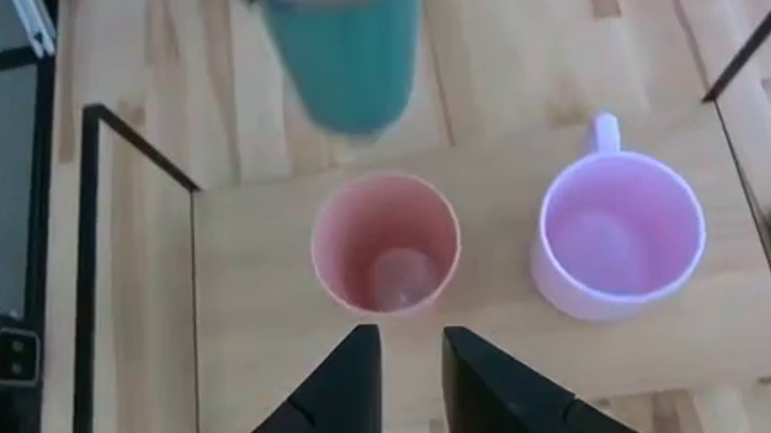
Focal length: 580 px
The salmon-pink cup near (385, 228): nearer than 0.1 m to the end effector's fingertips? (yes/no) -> no
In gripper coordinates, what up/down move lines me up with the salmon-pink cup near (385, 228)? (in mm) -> Move the gripper 62 mm down.
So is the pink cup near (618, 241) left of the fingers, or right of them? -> The answer is right.
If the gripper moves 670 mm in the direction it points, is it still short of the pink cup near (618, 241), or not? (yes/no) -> no
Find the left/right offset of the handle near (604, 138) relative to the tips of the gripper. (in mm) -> Roughly 128 mm right.
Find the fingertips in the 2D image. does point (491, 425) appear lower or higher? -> Point (491, 425) is lower in the 2D image.
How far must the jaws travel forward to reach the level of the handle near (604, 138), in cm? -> The handle near (604, 138): 24.7 cm.
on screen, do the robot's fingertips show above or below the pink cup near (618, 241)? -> The robot's fingertips appear below the pink cup near (618, 241) in the camera image.
